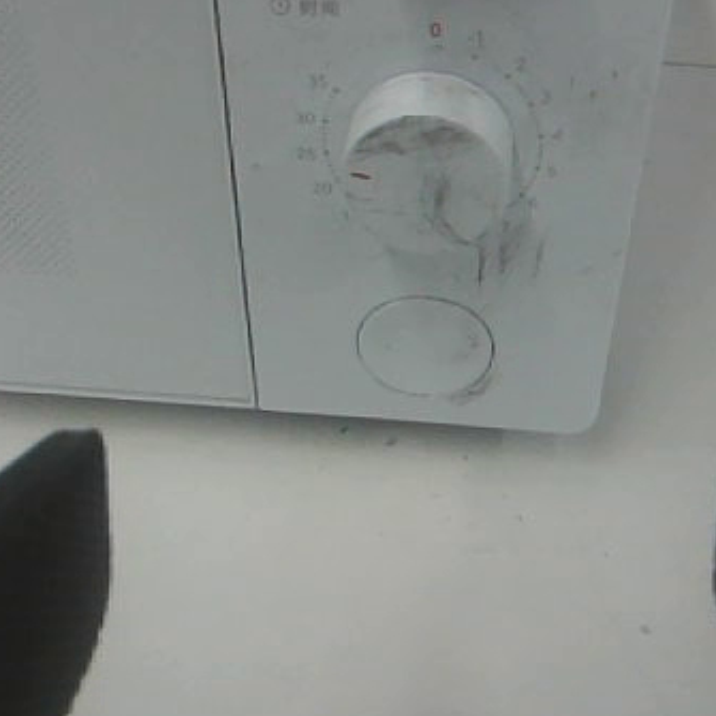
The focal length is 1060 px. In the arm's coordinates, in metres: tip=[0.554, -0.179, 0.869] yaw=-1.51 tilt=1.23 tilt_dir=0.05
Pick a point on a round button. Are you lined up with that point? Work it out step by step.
Round button: at (424, 345)
Spot straight below the gripper: below the image
Offset right in the image: about 0.009 m
Offset up in the image: about 0.120 m
Image right, in the arm's axes = (cos(yaw), sin(yaw)) = (cos(-1.51), sin(-1.51)) = (0.061, -0.998)
Image up, in the arm's axes = (-sin(yaw), cos(yaw)) = (0.998, 0.061)
Move = offset right * image right + offset up * image up = 0.009 * (0.061, -0.998) + 0.120 * (0.998, 0.061) = (0.120, -0.002) m
New position = tip + move = (0.554, -0.179) + (0.120, -0.002) = (0.674, -0.181) m
Length of the move = sqrt(0.120^2 + (-0.002)^2) = 0.120 m
Lined up (within 0.02 m)? 0.120 >= 0.02, so no
